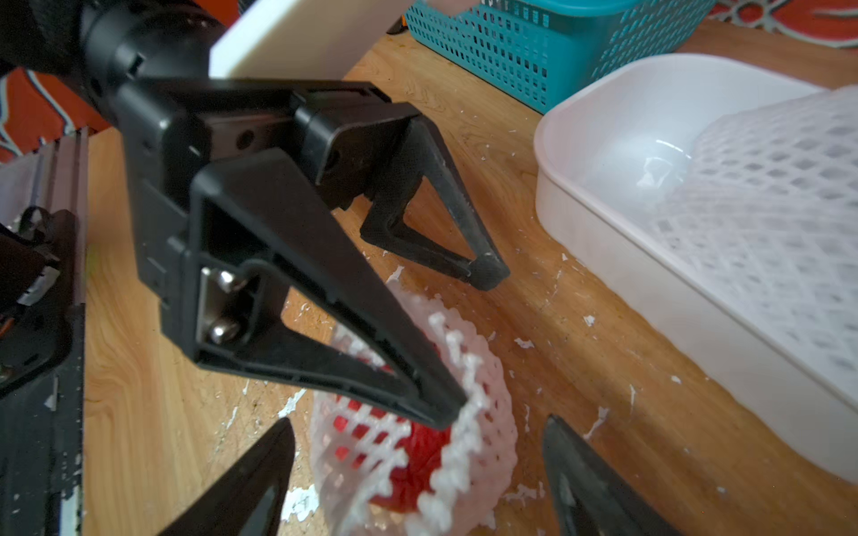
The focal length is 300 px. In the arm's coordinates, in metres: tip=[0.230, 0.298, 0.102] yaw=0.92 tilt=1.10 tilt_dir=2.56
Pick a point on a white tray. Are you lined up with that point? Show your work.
White tray: at (615, 138)
Spot straight below the gripper: (421, 432)
Offset right in the picture ≈ 0.157 m
Offset up in the picture ≈ 0.218 m
Picture right, in the arm's axes = (cos(yaw), sin(yaw)) = (cos(0.92), sin(0.92)) = (0.606, 0.796)
Picture up, in the arm's axes = (-sin(yaw), cos(yaw)) = (-0.796, 0.606)
Move = offset right × picture right + offset up × picture up = 0.157 × (0.606, 0.796) + 0.218 × (-0.796, 0.606) = (-0.078, 0.257) m
Target = tip + move = (0.230, 0.298) + (-0.078, 0.257) = (0.152, 0.555) m
Length of the move = √((-0.078)² + 0.257²) = 0.269 m
Lined up (within 0.02 m)? 0.269 ≥ 0.02, so no
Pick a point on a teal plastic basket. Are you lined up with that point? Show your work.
Teal plastic basket: at (543, 47)
Spot straight below the gripper: (421, 432)
Offset right in the picture ≈ 0.101 m
Offset up in the picture ≈ 0.275 m
Picture right, in the arm's axes = (cos(yaw), sin(yaw)) = (cos(0.92), sin(0.92)) = (0.606, 0.796)
Picture up, in the arm's axes = (-sin(yaw), cos(yaw)) = (-0.796, 0.606)
Move = offset right × picture right + offset up × picture up = 0.101 × (0.606, 0.796) + 0.275 × (-0.796, 0.606) = (-0.158, 0.247) m
Target = tip + move = (0.230, 0.298) + (-0.158, 0.247) = (0.072, 0.545) m
Length of the move = √((-0.158)² + 0.247²) = 0.293 m
Lined up (within 0.02 m)? 0.293 ≥ 0.02, so no
